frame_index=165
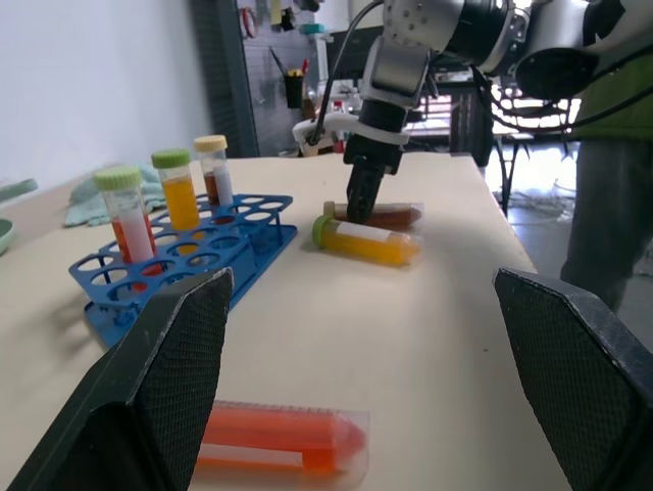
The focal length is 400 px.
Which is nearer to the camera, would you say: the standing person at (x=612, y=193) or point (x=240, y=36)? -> standing person at (x=612, y=193)
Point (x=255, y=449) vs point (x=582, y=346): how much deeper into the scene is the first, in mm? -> 125
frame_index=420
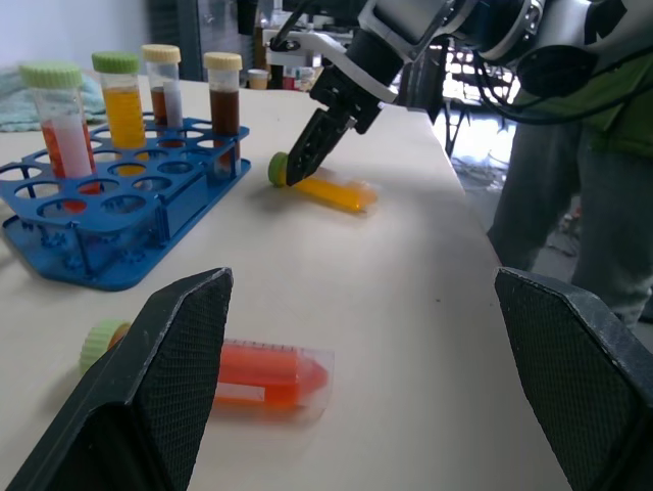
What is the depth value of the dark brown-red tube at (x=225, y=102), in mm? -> 389
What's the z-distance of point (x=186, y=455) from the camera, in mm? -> 71
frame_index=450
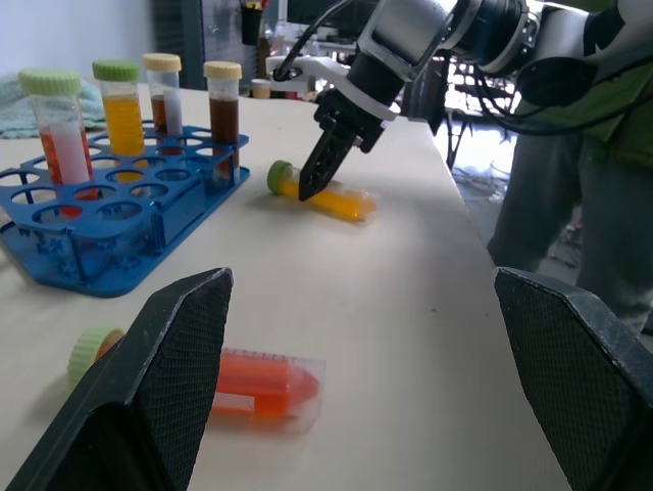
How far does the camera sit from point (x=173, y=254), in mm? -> 307
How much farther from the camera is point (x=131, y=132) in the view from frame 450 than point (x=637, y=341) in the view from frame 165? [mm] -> 283
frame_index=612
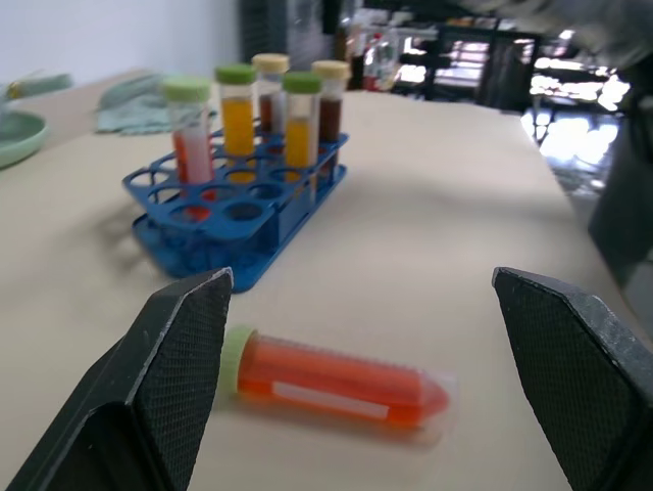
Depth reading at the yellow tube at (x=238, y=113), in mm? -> 354
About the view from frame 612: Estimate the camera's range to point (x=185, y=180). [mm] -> 313
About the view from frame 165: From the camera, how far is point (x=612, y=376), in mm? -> 60
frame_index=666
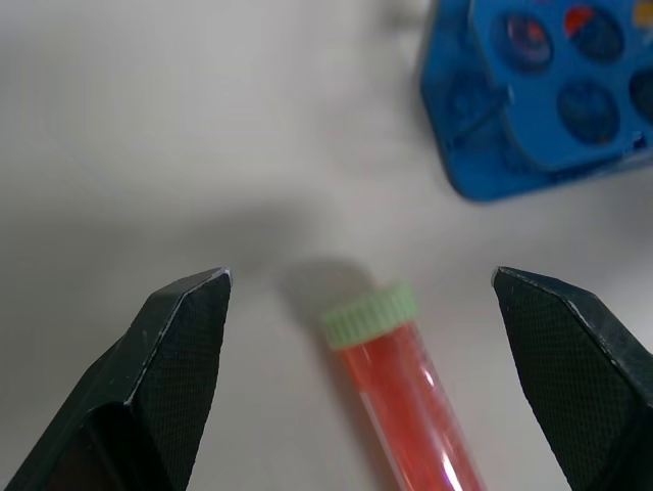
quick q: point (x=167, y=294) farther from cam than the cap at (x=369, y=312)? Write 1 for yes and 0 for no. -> 0
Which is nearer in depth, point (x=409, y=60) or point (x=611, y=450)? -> point (x=611, y=450)
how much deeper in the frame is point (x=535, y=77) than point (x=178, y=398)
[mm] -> 92
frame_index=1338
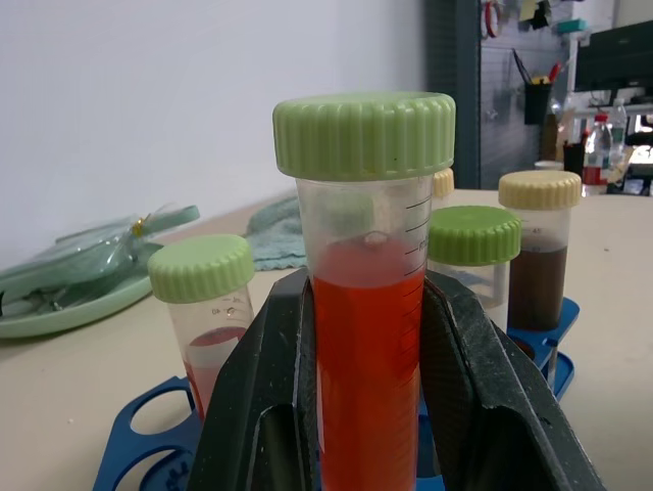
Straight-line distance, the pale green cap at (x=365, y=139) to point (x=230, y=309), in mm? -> 88
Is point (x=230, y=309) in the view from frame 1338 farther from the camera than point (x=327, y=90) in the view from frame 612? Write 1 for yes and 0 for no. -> 0
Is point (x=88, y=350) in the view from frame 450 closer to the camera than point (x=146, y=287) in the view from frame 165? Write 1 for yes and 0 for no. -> 1
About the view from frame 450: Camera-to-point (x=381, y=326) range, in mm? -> 256
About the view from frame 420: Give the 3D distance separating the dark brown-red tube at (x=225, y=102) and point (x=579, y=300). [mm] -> 378
